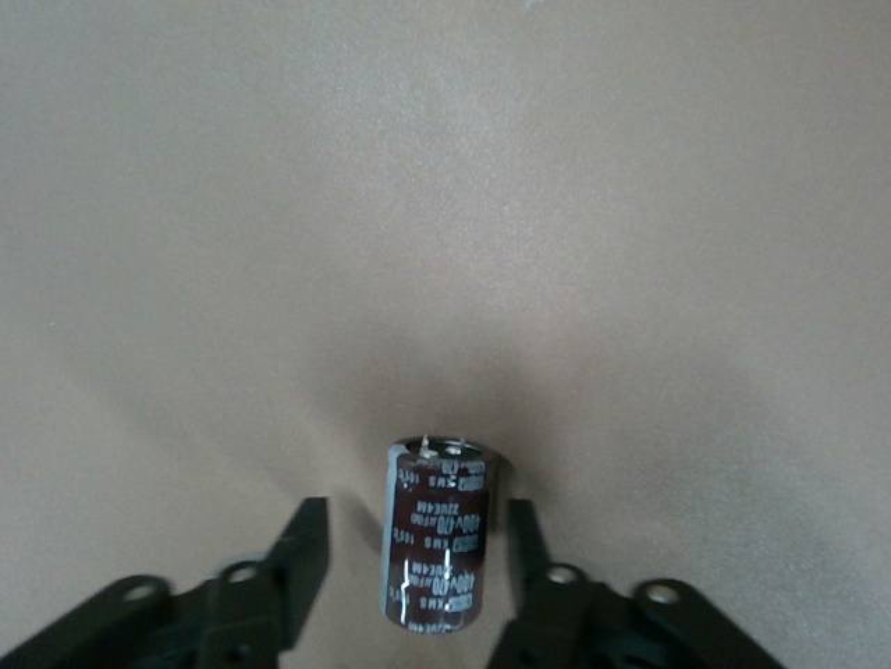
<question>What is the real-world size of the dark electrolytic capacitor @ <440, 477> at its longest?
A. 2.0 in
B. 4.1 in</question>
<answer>A</answer>
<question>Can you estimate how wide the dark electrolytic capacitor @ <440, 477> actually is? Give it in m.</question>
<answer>0.027 m</answer>
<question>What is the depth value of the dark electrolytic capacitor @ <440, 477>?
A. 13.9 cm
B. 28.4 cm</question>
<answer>A</answer>
